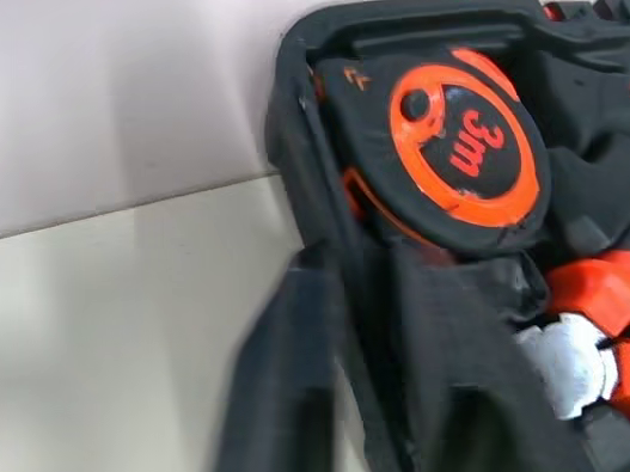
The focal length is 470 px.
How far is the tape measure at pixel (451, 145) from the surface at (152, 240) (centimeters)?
7.4cm
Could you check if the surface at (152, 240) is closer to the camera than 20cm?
Yes
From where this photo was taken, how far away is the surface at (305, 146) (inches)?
4.2in
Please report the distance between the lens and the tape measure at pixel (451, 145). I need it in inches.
4.4in
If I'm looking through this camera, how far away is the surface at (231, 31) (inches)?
5.3in
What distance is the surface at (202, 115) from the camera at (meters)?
0.124m
